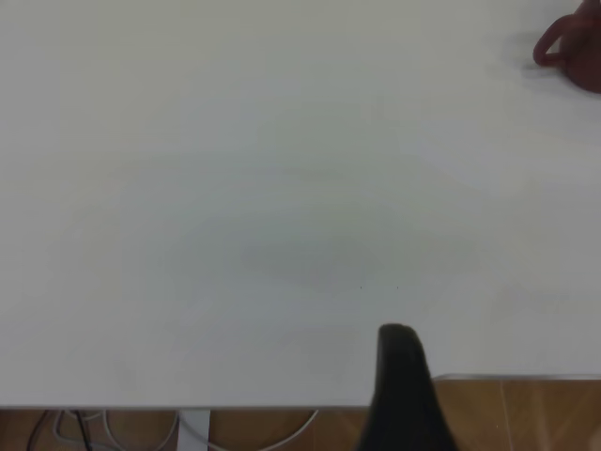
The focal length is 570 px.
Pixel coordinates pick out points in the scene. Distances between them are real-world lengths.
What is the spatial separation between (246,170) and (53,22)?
10.85 inches

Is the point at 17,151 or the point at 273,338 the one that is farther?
the point at 17,151

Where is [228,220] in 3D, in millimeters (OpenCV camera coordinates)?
(-70, -11, 514)

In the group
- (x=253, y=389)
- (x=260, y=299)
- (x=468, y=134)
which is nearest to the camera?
(x=253, y=389)

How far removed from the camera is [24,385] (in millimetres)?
452

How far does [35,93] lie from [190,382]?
1.086 feet

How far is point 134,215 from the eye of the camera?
51.5cm

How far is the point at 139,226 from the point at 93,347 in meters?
0.110

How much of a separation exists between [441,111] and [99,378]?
15.44 inches

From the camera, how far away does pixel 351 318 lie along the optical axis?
1.564 ft

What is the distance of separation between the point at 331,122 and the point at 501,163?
0.543ft

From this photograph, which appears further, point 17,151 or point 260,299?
point 17,151

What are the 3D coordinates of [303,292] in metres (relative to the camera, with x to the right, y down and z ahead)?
(-0.003, 0.051, 0.486)

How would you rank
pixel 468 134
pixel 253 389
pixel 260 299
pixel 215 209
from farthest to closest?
1. pixel 468 134
2. pixel 215 209
3. pixel 260 299
4. pixel 253 389

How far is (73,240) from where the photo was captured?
1.656 ft

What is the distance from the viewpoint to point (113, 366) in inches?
18.07

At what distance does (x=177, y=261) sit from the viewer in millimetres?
497

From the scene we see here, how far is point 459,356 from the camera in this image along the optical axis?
1.524 feet

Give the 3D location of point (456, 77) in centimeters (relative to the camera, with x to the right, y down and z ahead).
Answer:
(15.1, -15.6, 58.4)

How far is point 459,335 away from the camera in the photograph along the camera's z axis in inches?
18.56

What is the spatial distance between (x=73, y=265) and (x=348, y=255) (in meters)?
0.236

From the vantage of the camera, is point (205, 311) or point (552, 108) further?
point (552, 108)

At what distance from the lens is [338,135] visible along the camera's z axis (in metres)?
0.553
